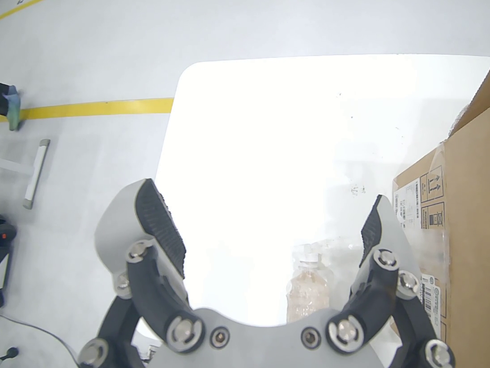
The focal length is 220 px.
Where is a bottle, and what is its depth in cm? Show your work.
Position in the image: (308, 295)
Opposite edges: (290, 287), (328, 288)
Apparent size = sqrt((328 - 290)^2 + (288 - 287)^2) = 38 px
Physical size ≈ 5.9 cm
Distance from the camera = focal length * physical size / apparent size = 220 * 5.9 / 38 = 34.2 cm
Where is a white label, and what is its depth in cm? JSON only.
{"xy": [407, 196], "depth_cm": 29.3}
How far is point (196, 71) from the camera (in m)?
0.51
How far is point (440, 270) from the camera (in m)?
0.20
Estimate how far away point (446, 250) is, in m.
0.19
